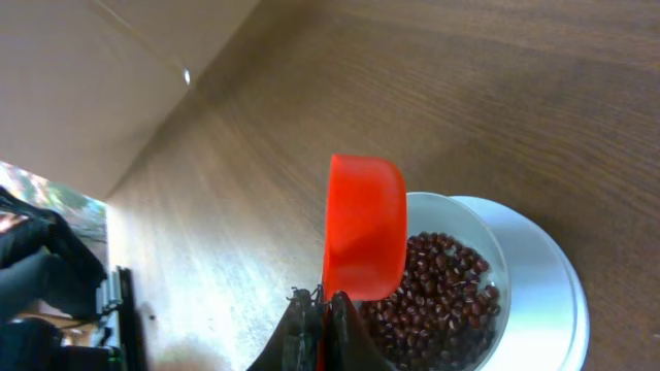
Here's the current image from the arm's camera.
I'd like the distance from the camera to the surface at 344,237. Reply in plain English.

From the lens, the surface at 344,237 is about 10.9cm away.

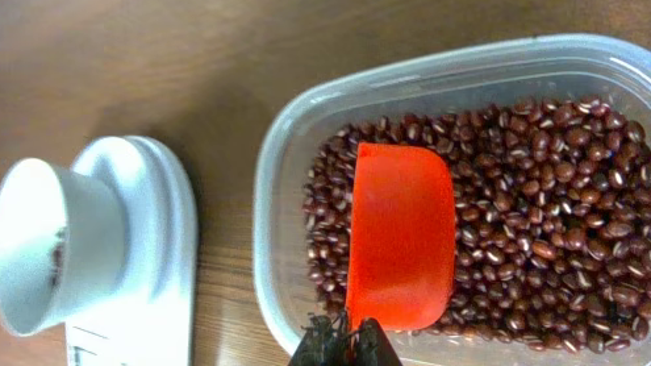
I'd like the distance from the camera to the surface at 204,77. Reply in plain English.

From the lens, the surface at 204,77 is about 34.4cm away.

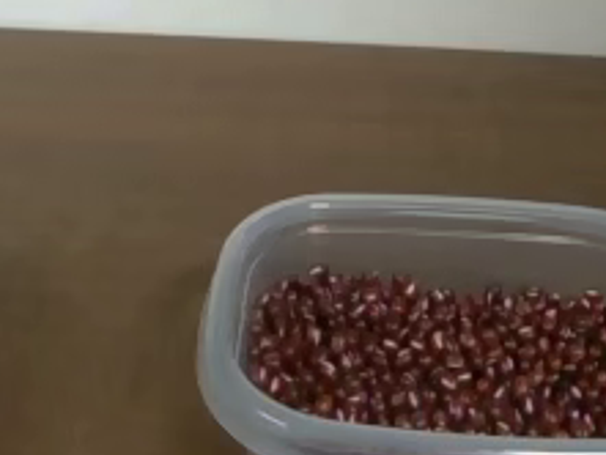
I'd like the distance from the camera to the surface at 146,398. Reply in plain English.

From the lens, the surface at 146,398 is about 33.7cm away.

